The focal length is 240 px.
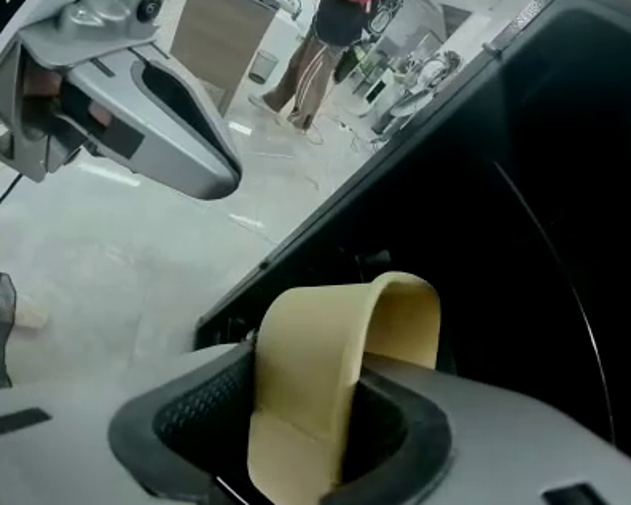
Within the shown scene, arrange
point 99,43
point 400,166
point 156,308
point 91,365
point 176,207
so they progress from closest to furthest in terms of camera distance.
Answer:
point 99,43 → point 400,166 → point 91,365 → point 156,308 → point 176,207

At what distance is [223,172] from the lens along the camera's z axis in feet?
0.404

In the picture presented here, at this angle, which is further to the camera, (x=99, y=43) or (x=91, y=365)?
(x=91, y=365)

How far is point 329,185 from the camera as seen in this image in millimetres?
1698

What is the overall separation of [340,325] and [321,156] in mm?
1914

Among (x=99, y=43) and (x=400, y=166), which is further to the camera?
(x=400, y=166)

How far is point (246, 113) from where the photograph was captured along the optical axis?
150.9 cm

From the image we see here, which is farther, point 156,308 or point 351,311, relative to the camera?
point 156,308

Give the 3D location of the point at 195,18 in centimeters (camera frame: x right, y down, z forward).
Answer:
(-56.2, -115.7, 78.8)

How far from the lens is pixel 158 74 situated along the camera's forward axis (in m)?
0.106

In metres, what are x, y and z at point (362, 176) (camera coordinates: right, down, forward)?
(0.053, -0.084, 0.258)

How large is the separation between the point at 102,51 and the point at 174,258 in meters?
0.849

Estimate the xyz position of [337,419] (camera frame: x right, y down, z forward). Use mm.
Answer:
(8, 53, 69)

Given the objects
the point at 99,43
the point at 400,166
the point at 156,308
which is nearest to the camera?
the point at 99,43

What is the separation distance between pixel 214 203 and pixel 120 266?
0.496m

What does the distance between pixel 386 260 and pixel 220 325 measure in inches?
19.97

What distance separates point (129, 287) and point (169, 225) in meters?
0.292

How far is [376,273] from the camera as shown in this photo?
36.1 cm

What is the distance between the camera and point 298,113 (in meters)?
1.764

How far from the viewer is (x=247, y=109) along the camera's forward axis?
155.1 cm

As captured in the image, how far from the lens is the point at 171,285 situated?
2.456ft

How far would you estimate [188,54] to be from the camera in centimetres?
95.3

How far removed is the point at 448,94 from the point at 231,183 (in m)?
0.202
